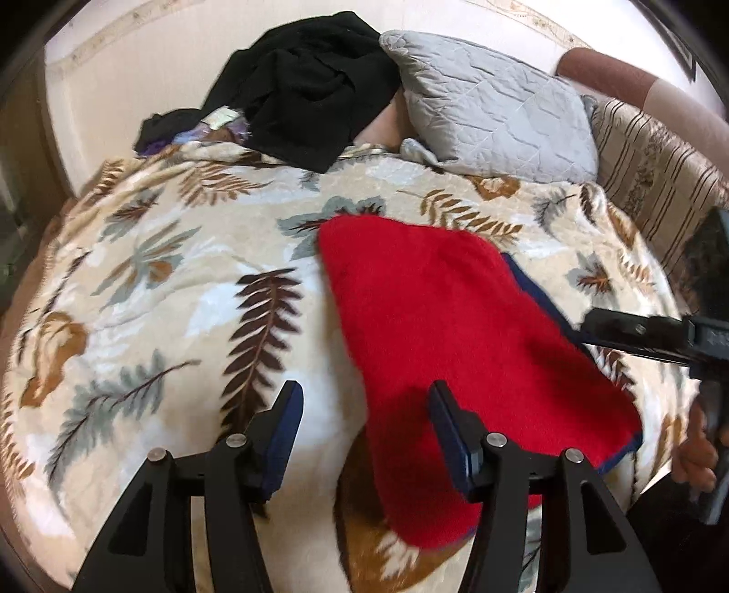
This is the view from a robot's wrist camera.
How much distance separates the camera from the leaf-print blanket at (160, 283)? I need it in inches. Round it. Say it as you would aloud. Nine inches.
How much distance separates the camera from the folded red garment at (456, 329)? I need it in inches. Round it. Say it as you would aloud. Seven inches.
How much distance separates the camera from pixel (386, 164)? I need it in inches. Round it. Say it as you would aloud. Seventeen inches.
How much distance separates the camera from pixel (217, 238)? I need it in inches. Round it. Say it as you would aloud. Eleven inches.
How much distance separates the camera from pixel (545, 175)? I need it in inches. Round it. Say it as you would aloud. Eighteen inches.
